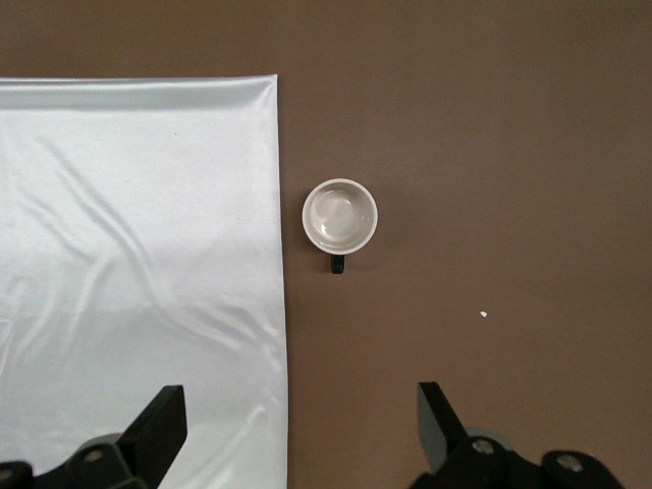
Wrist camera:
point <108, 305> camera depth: 593 mm
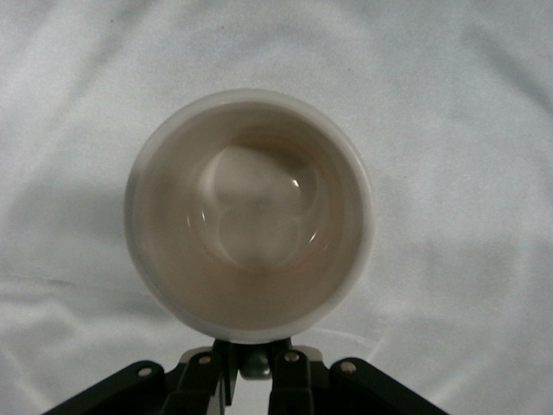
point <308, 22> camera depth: 214 mm
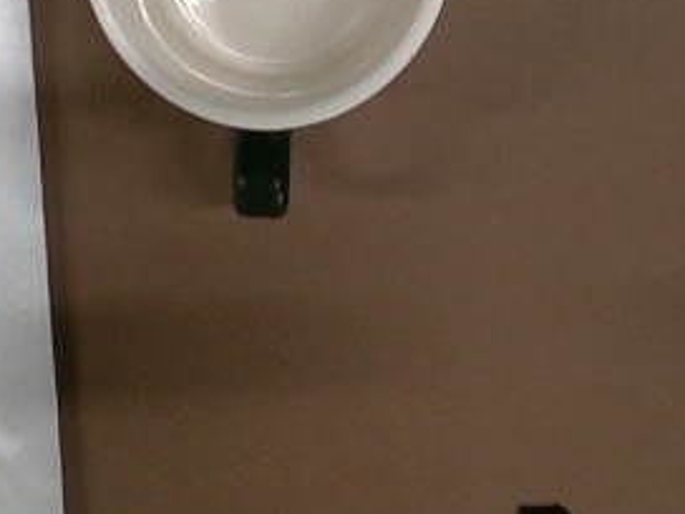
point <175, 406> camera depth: 365 mm
